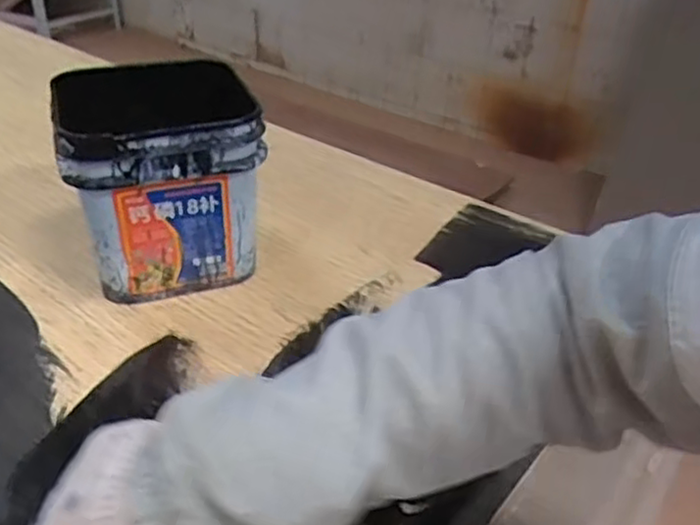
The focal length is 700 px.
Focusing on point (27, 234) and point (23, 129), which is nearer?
point (27, 234)

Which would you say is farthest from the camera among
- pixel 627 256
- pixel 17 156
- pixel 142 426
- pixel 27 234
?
pixel 17 156

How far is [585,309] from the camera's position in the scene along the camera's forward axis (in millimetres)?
361

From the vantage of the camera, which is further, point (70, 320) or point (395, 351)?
point (70, 320)

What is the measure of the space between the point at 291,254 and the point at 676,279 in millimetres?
558

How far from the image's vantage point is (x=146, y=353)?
68.6 cm

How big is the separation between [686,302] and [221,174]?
18.96 inches

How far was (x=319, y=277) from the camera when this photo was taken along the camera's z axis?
2.654 feet

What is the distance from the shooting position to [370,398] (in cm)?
37.0

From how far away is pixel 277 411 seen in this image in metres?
0.37

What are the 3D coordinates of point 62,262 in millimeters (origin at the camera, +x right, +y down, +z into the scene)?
(-333, 1, 806)

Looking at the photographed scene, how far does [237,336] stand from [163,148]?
0.671 ft

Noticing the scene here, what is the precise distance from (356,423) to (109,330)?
17.08 inches

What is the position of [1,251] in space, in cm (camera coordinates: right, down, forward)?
(-41.2, -1.3, 82.3)

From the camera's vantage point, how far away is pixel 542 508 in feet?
1.88

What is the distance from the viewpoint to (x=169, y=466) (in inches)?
13.71

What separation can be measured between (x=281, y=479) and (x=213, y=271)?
17.15 inches

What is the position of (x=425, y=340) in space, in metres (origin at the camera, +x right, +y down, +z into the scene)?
(0.041, 0.042, 0.375)

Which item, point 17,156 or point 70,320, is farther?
point 17,156

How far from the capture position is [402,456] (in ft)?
1.25

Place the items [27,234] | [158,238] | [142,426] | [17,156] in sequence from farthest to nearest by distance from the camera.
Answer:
[17,156]
[27,234]
[158,238]
[142,426]

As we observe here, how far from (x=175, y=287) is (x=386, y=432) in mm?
445

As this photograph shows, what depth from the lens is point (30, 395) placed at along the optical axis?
2.106 ft
